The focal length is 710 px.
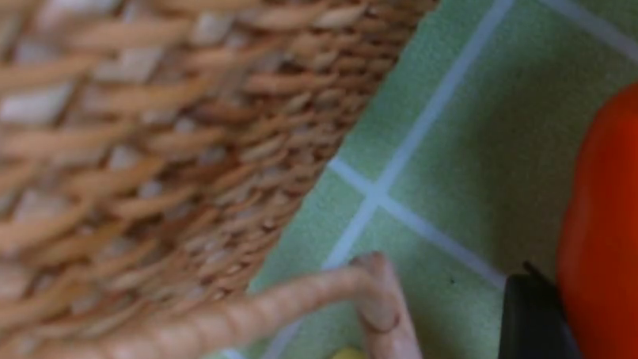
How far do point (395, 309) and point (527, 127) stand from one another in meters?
0.040

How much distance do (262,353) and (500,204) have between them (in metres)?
0.057

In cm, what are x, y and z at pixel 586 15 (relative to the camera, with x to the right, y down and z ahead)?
(4.4, -2.7, 11.3)

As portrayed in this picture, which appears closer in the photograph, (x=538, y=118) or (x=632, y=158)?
(x=632, y=158)

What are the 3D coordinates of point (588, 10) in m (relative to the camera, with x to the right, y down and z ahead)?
(0.044, -0.028, 0.113)

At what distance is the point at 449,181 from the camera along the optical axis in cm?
12.7

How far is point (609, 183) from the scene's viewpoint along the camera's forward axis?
78 millimetres

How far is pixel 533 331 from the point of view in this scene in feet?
0.312

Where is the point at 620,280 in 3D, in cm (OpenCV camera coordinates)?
(3.3, 1.1, 7.7)

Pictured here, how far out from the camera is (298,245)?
14.0 centimetres

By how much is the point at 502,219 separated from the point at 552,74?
2.7cm

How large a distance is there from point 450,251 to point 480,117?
0.083ft

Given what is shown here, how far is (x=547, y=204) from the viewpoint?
121mm

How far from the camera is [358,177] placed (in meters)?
0.132

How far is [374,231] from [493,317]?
0.027m

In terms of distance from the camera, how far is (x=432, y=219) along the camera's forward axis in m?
0.129

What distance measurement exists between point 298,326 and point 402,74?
53 mm

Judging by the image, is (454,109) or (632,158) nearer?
(632,158)

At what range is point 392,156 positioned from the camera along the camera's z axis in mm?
129

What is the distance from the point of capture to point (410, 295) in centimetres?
13.4
